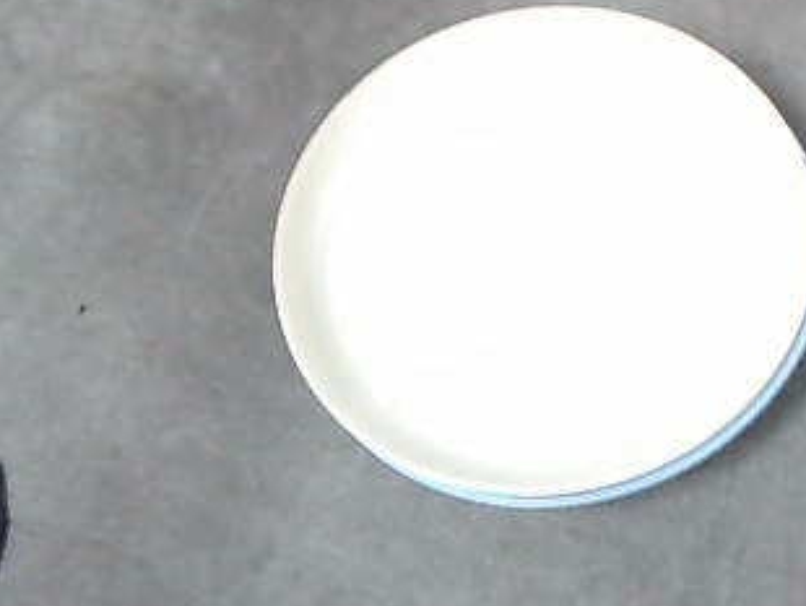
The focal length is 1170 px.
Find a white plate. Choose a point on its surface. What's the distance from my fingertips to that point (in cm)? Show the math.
Where the fingertips would meet: at (443, 488), depth ~ 12.3 cm
White plate: at (555, 230), depth ~ 46.9 cm
Ahead = object depth - fingertip depth = 46.9 - 12.3 = 34.6 cm
Right of the fingertips ~ 4.7 cm
Down from the fingertips ~ -2.0 cm
Total distance = sqrt(ahead**2 + right**2 + down**2) = sqrt(34.6**2 + 4.7**2 + (-2.0)**2) = 35.0 cm
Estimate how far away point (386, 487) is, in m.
0.437
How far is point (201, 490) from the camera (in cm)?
45.7
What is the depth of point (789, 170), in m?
0.436
